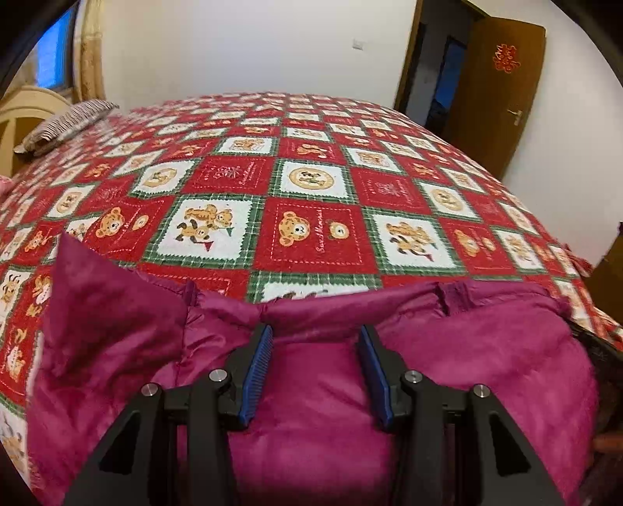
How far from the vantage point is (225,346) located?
10.3cm

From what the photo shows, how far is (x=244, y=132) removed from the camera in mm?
338

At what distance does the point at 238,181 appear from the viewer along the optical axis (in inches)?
8.62

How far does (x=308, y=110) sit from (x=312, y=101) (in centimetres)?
22.0

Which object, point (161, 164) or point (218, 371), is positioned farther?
point (161, 164)

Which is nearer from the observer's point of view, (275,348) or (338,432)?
(338,432)

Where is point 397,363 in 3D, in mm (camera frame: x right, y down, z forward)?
(31, 35, 80)

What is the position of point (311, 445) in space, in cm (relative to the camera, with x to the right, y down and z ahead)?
(-0.1, 5.8, 6.4)

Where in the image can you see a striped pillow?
[66,120]

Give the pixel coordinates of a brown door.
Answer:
(498,90)

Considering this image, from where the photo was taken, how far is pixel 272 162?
0.257 m

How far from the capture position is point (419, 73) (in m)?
2.387

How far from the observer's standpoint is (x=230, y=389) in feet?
0.220

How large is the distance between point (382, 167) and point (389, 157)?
0.179ft

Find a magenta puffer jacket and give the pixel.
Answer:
[486, 350]

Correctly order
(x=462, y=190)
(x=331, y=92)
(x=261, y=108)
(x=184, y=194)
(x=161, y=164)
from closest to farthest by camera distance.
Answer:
(x=184, y=194), (x=161, y=164), (x=462, y=190), (x=261, y=108), (x=331, y=92)

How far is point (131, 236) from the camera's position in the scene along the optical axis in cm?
15.2

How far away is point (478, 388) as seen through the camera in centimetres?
6.0

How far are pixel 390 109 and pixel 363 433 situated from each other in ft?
3.554

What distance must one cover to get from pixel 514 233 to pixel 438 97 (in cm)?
387.0
